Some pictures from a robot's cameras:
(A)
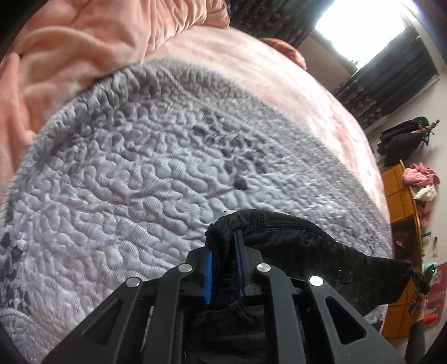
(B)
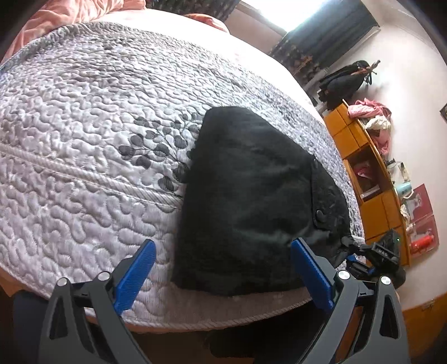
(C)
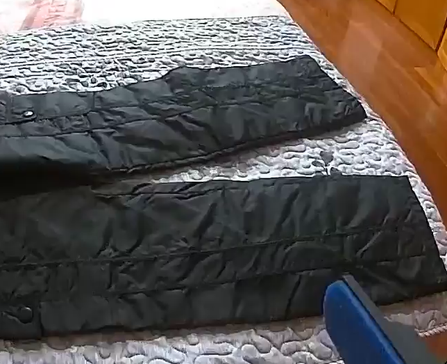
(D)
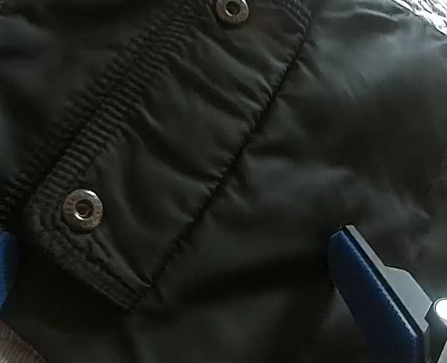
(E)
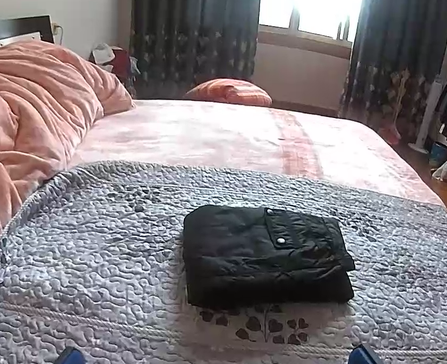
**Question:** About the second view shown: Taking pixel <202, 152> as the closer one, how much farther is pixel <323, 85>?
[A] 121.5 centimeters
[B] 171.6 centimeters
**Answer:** [B] 171.6 centimeters

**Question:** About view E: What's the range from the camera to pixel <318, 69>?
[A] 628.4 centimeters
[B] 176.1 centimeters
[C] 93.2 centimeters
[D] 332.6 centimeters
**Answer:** [D] 332.6 centimeters

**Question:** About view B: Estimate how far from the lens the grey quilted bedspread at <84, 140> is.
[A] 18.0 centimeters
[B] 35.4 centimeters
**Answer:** [A] 18.0 centimeters

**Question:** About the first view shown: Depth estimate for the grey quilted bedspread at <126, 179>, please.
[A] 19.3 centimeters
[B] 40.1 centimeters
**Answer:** [A] 19.3 centimeters

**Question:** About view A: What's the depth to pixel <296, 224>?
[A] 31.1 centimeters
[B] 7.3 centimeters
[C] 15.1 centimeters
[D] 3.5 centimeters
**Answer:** [C] 15.1 centimeters

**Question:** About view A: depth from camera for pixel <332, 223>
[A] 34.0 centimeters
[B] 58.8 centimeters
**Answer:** [A] 34.0 centimeters

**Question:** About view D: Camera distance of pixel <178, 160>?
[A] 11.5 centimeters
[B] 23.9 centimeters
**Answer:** [A] 11.5 centimeters

